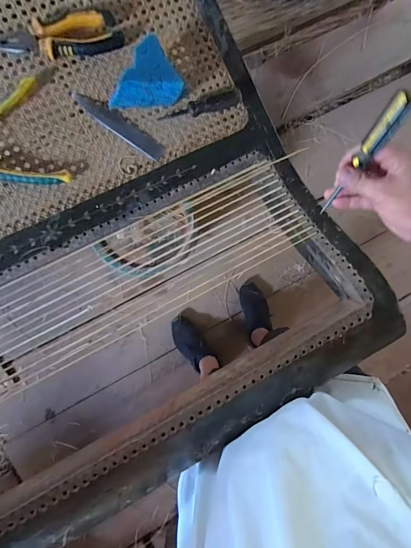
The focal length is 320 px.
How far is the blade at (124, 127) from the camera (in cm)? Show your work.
Edges: (74, 93), (163, 156)
Real size ≈ 16.2 cm
Size in pixels = √((163 − 74)² + (156 − 93)²) = 109 px
Distance = focal length × real size ÷ size in pixels = 320 × 16.2 ÷ 109 = 47.6 cm
